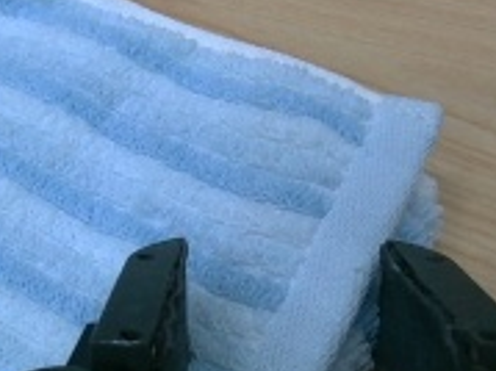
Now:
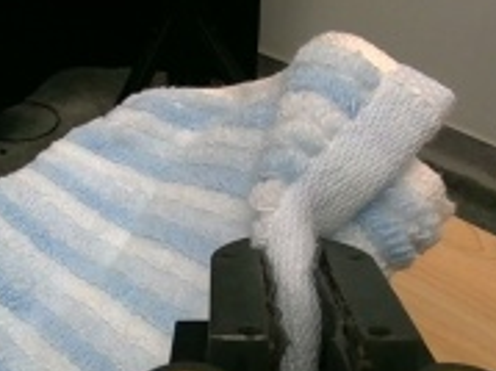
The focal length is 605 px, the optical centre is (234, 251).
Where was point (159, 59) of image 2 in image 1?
out of view
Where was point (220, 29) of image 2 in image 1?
out of view
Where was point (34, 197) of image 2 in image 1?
moved
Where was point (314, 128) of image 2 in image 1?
moved
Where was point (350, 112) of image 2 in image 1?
moved
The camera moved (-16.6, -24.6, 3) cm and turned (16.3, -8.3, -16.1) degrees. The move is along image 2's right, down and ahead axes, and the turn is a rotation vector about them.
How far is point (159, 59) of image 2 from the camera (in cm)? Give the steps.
Same point in image 1: out of view, so can't triangulate
Depth ≈ 140.8 cm
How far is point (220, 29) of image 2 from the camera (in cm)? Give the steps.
Same point in image 1: out of view, so can't triangulate
Depth ≈ 139.8 cm
